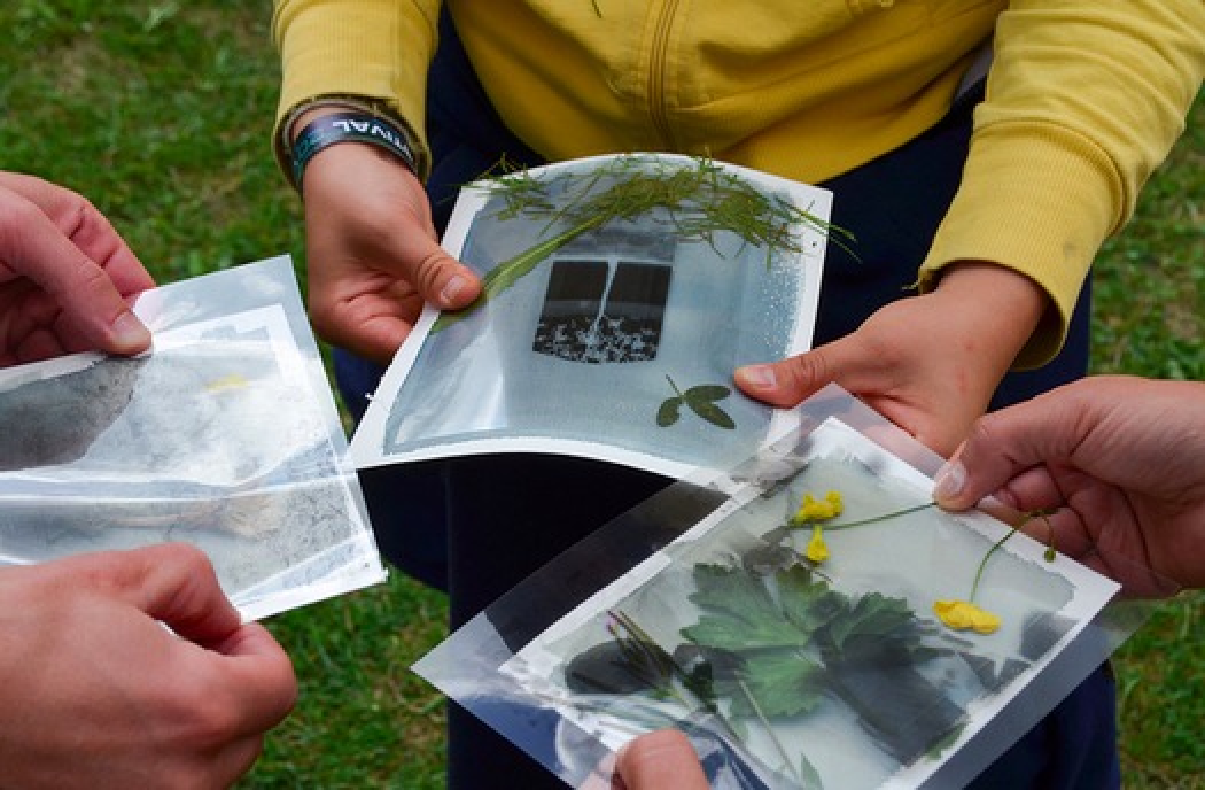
**Question:** Ranking the blue wristband and the pressed green leaf near (x=744, y=632) by distance from the camera, which comes out farther? Answer in a sentence.
**Answer:** Of the two, the blue wristband and the pressed green leaf near (x=744, y=632), the farther is the blue wristband.

**Question:** Find the distance between the green plant sprig near (x=639, y=196) and the pressed green leaf near (x=744, y=632). Answer in a sentence.
**Answer:** distance from the green plant sprig near (x=639, y=196) to the pressed green leaf near (x=744, y=632) is roughly 0.267 m

**Question:** So how far away from us is the green plant sprig near (x=639, y=196) in this picture? Answer in a sentence.
**Answer:** The camera sees the green plant sprig near (x=639, y=196) at a depth of 1.168 m.

**Question:** How much is the distance from the point at (x=737, y=184) to the blue wristband near (x=350, y=134)? Answer in a sentence.
**Answer:** The direct distance between the point at (x=737, y=184) and the blue wristband near (x=350, y=134) works out to 0.210 m.

**Question:** Now find how far the point at (x=526, y=74) is from the point at (x=882, y=217). Answer in a sentence.
**Answer:** The distance of the point at (x=882, y=217) from the point at (x=526, y=74) is about 0.210 m.

**Question:** From the camera, how far is the point at (x=737, y=184)? Answer in a sentence.
**Answer:** The camera sees the point at (x=737, y=184) at a depth of 1.171 m.

